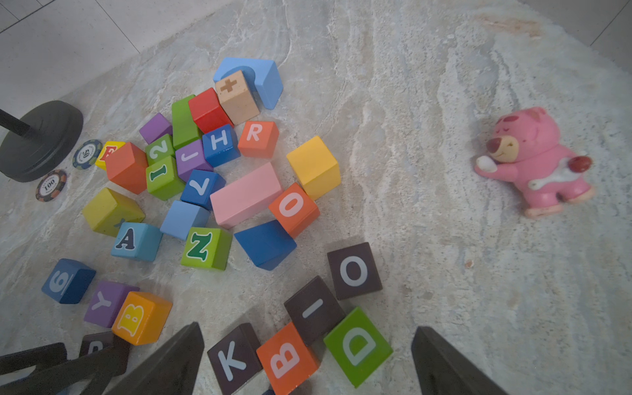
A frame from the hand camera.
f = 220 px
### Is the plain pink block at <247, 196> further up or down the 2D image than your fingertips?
Up

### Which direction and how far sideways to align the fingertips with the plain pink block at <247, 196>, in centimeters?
Left by 5.1 centimeters

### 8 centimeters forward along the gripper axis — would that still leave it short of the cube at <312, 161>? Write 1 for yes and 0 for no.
1

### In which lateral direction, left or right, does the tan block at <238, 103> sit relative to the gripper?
Left

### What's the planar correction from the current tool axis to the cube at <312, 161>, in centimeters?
Right by 0.4 centimeters and up by 4.4 centimeters

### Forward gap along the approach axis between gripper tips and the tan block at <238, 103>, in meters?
~0.176 meters

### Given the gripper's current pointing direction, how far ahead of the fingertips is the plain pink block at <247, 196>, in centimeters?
~10.8 centimeters

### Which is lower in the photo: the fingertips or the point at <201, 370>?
The point at <201, 370>

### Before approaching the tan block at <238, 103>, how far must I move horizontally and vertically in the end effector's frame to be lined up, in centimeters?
Left by 6.9 centimeters and up by 7.8 centimeters

